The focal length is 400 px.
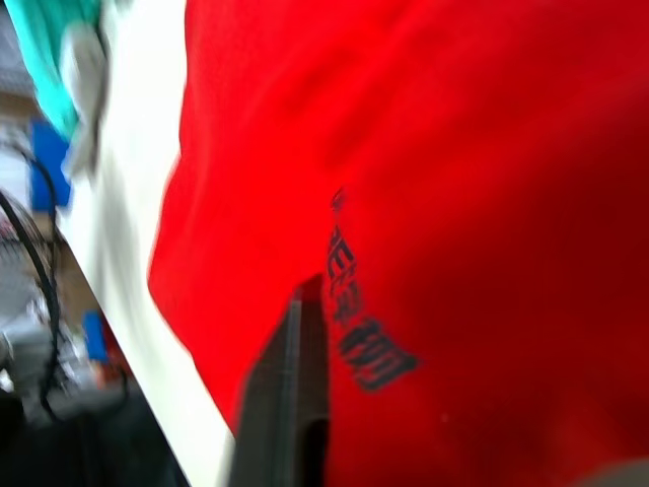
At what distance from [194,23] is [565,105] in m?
0.159

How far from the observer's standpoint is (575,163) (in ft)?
0.233

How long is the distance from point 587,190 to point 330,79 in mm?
68

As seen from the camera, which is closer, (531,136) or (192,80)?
(531,136)

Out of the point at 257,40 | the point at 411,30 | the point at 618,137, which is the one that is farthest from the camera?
the point at 257,40

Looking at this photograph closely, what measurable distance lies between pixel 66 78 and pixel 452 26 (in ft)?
1.228

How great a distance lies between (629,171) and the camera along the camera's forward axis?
66mm

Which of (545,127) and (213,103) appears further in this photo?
(213,103)

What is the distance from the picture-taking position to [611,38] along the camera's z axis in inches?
2.73

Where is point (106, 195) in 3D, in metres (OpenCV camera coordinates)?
(-0.202, -0.042, 0.369)

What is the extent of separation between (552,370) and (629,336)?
0.53 inches

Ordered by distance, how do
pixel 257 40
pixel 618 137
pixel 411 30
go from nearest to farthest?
pixel 618 137 → pixel 411 30 → pixel 257 40

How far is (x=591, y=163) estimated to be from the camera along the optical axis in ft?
0.228

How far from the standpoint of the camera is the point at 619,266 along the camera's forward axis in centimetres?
6.8

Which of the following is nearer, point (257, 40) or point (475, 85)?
point (475, 85)

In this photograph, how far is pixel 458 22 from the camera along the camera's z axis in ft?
0.288

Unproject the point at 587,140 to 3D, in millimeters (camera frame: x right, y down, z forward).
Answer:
(47, -18, 70)

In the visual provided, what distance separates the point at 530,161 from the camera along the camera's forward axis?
0.075 m

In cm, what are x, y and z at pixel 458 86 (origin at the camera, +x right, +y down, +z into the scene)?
(2.9, -3.4, 8.7)

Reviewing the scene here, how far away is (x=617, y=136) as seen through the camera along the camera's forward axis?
2.66 inches

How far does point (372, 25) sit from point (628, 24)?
0.053m

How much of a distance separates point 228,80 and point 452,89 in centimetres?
9.8

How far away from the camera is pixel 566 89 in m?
0.073
